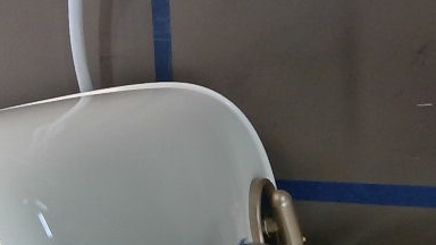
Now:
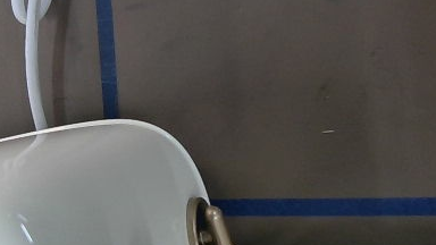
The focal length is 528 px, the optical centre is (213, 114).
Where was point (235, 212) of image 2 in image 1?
[304, 196]
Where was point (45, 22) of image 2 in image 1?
out of view
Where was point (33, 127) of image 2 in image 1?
[77, 89]
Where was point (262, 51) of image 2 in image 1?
[346, 5]
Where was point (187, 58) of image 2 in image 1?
[254, 12]
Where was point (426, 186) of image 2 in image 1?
out of view
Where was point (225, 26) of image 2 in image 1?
out of view
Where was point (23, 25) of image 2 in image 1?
out of view
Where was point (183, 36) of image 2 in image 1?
out of view
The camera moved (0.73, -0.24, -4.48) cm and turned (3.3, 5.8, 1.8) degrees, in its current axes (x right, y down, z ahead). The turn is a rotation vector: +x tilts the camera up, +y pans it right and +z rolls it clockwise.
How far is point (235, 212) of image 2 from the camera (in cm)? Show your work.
Same point in image 1: (304, 196)
Lens distortion: small
Without the rotation = (304, 196) rotated by (-3.3, -5.8, -1.8) degrees = (253, 224)
Disparity in x = 253 - 235 = 18 px
Pixels from centre = 253 - 213 = 40 px
Depth = (focal length * move right - pixels from centre * move ahead) / disparity = (528 * 0.73 - 40 * (-4.48)) / 18 = (385.44 - (-179.2)) / 18 = 564.64 / 18 = 31.4 cm
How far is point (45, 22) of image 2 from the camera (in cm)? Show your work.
Same point in image 1: out of view, so can't triangulate
Depth: about 32.0 cm
